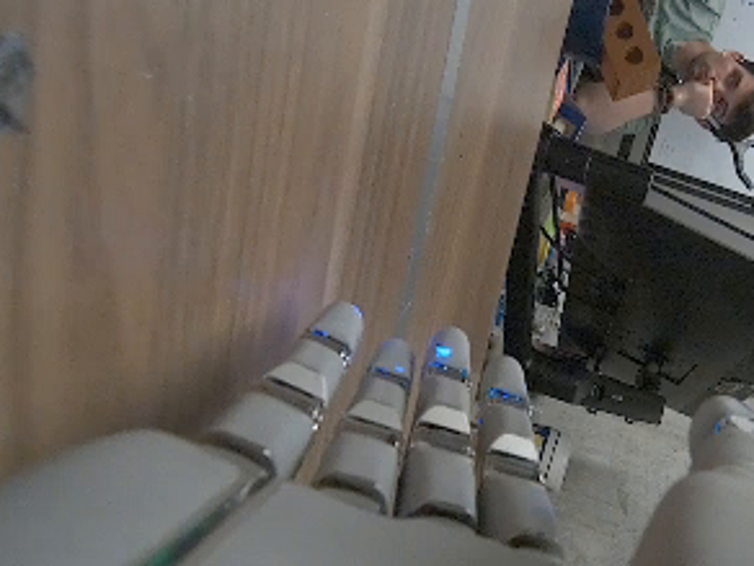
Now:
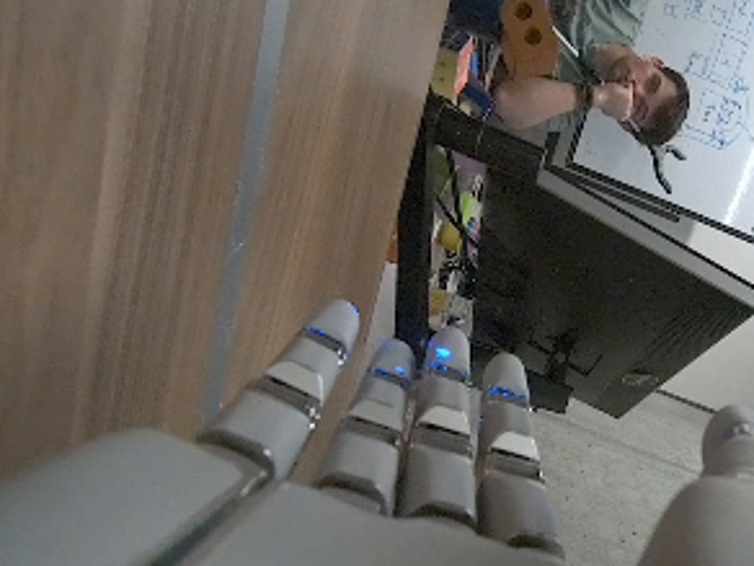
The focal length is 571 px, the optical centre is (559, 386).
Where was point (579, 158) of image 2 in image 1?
[654, 158]
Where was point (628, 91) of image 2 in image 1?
[708, 88]
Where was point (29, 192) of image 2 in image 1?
[285, 296]
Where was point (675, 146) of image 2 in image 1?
out of view
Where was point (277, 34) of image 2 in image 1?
[446, 109]
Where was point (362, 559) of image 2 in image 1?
on the gripper
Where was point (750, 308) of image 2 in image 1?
out of view
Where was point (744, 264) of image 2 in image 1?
out of view
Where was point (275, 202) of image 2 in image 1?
[432, 259]
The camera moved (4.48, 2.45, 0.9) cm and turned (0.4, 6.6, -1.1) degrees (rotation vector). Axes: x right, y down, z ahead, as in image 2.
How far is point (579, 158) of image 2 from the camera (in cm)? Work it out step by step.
Same point in image 1: (654, 158)
Lens distortion: small, but non-square pixels can throw off triangulation
Estimated depth ~ 192.3 cm
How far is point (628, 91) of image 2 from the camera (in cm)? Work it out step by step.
Same point in image 1: (708, 88)
Lens distortion: small, but non-square pixels can throw off triangulation
Estimated depth ~ 150.5 cm
